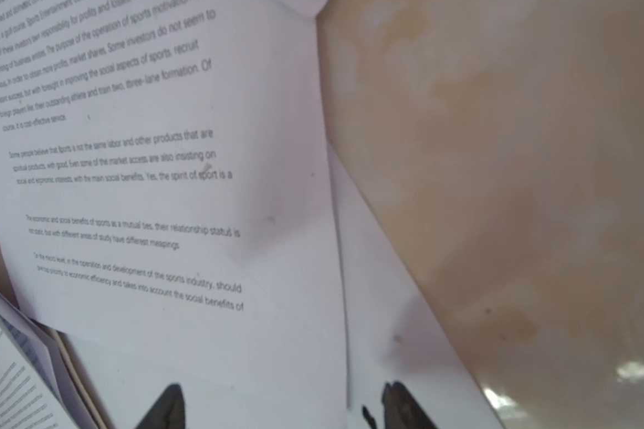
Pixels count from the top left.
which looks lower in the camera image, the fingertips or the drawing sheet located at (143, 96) the fingertips
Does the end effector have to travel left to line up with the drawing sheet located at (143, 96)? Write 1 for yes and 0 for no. 1
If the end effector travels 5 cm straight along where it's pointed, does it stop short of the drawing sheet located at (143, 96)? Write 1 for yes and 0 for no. 1
